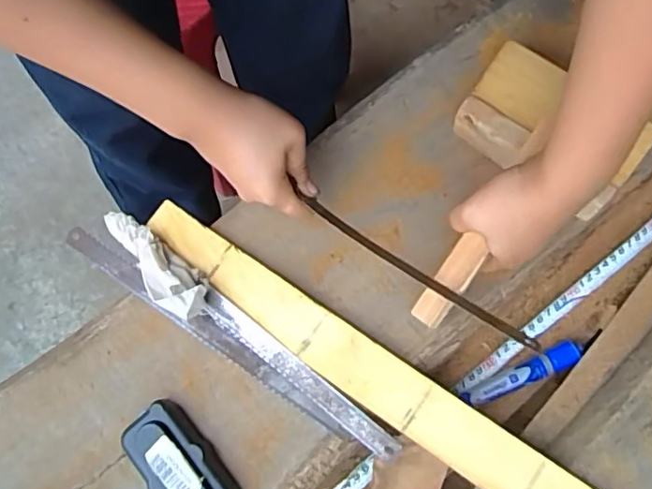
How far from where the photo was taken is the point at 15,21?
1.178 feet

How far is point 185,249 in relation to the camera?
19.61 inches

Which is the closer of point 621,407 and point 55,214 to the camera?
point 621,407

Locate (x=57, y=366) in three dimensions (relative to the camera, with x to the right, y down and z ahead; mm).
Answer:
(-224, 102, 481)

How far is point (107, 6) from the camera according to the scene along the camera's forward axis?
0.385 m

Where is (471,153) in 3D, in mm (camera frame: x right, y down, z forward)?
(131, -83, 528)

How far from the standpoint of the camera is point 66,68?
394 millimetres

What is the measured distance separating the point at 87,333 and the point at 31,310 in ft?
2.537

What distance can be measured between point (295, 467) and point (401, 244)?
0.671ft

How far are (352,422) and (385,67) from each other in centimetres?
114.4

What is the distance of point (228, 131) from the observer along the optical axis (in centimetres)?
43.6

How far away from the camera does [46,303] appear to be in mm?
1164

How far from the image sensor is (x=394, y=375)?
1.512 ft

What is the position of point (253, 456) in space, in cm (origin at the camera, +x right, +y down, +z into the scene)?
(-5.8, 16.8, 45.9)

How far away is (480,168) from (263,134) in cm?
20.3

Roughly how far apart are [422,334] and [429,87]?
23.3 centimetres

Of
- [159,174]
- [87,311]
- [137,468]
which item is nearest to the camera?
[137,468]

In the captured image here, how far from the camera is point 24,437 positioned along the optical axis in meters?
0.470

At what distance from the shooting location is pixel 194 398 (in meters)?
0.474

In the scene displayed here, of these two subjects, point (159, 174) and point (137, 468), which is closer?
point (137, 468)

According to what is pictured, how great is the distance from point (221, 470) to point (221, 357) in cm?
8.9

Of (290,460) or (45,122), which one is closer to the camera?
(290,460)

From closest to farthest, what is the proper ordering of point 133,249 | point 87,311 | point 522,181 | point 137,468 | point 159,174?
point 522,181 → point 137,468 → point 133,249 → point 159,174 → point 87,311
